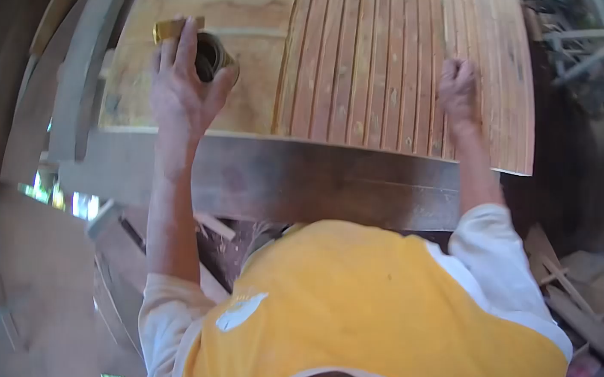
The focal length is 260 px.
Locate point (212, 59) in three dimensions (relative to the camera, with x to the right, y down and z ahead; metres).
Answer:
(-0.125, -0.172, 0.311)

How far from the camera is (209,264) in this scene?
1.280m

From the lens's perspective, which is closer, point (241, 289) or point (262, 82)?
point (241, 289)

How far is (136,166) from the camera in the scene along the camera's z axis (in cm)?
53.5

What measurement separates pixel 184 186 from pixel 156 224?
65 mm

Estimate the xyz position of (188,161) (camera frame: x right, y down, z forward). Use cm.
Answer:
(-14.4, -3.4, 30.8)

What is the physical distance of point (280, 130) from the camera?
1.441 feet

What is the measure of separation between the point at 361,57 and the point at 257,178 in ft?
1.006

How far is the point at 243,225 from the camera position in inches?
53.01

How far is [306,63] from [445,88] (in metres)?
0.252

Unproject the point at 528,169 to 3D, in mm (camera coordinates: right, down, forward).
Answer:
(539, -46, 458)

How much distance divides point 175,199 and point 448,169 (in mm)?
551

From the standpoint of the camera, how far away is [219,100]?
303 millimetres

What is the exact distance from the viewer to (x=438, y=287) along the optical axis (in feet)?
0.662

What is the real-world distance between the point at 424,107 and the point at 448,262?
32.2 cm

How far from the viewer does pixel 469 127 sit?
383 millimetres

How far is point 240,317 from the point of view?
234 millimetres

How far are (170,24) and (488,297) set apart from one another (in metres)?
0.437

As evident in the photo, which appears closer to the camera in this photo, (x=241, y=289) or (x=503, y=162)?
(x=241, y=289)

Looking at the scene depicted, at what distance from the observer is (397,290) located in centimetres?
20.6
